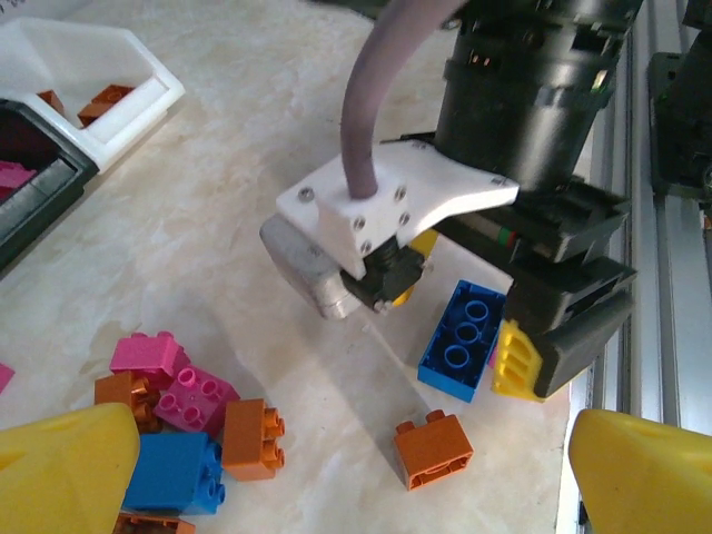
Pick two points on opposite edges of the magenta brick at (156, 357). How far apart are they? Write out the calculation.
Physical size ~ 3.8 cm
Edge pixels: (118, 344), (183, 367)
Size in the image = sqrt((183 - 118)**2 + (367 - 344)**2) = 69 px
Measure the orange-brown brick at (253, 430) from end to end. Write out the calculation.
Physical size ~ 4.0 cm
Edge pixels: (253, 399), (253, 480)
Size in the image = 480 - 399 = 81 px
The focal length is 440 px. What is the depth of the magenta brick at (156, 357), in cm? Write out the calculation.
Depth = focal length * physical size / size in the image = 440 * 3.8 / 69 = 24.2 cm
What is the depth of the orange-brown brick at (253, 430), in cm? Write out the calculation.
Depth = focal length * physical size / size in the image = 440 * 4.0 / 81 = 21.7 cm
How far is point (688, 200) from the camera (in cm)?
31.6
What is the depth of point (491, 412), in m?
0.236
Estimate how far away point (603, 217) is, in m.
0.153
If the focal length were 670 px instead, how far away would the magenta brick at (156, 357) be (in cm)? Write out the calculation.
Depth = focal length * physical size / size in the image = 670 * 3.8 / 69 = 36.9 cm
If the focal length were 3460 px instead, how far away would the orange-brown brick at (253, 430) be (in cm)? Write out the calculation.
Depth = focal length * physical size / size in the image = 3460 * 4.0 / 81 = 170.9 cm
